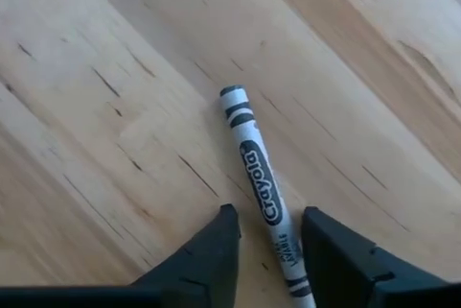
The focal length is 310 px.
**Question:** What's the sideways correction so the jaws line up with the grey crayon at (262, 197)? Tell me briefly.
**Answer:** Estimate: 0.4 cm to the left.

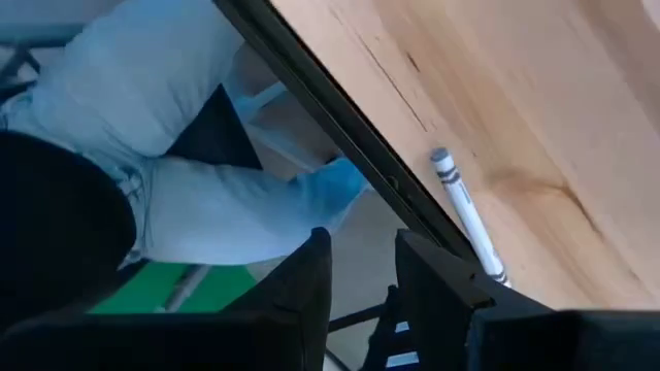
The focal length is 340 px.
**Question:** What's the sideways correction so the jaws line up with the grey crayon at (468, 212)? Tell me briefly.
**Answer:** Estimate: 5.1 cm to the right.

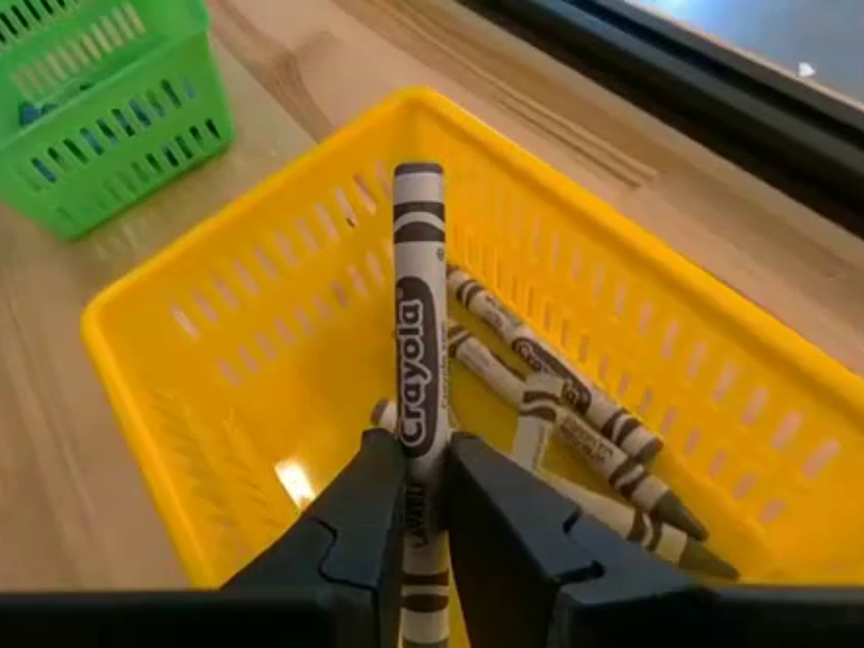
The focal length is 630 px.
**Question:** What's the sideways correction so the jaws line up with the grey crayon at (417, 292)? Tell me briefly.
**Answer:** Estimate: 0.3 cm to the left.

